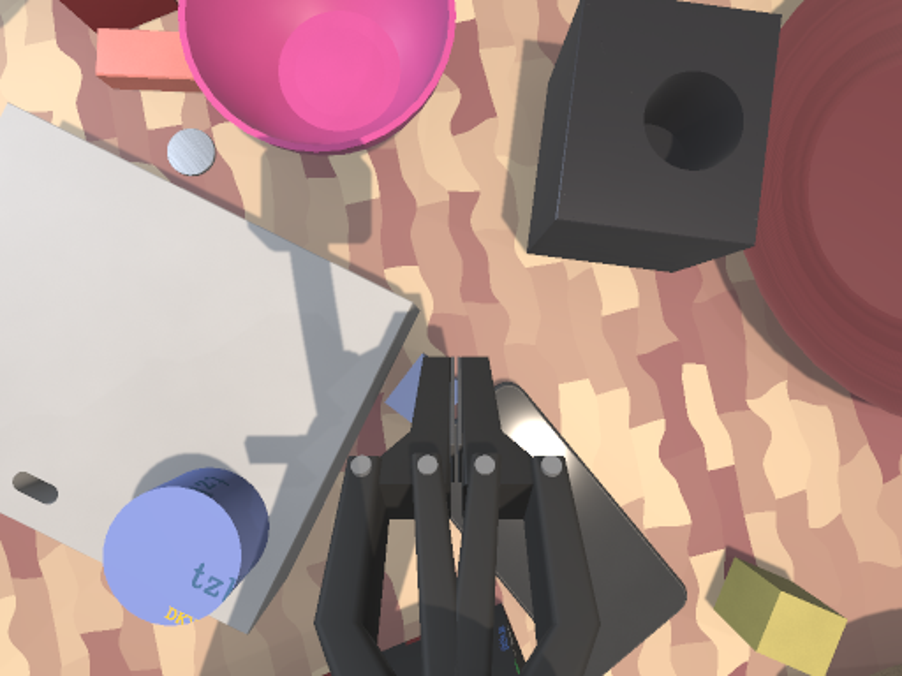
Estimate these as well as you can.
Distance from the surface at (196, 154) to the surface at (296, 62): 3 inches
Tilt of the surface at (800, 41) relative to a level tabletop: 23°
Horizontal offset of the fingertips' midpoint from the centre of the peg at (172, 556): 5 inches
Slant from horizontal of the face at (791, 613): 0°
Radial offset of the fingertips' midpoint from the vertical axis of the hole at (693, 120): 5 inches
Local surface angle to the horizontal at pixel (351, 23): 5°
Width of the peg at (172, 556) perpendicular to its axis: 2 inches
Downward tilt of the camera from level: 89°
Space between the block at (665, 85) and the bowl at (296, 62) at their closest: 2 inches
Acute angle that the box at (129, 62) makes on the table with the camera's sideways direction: 2°
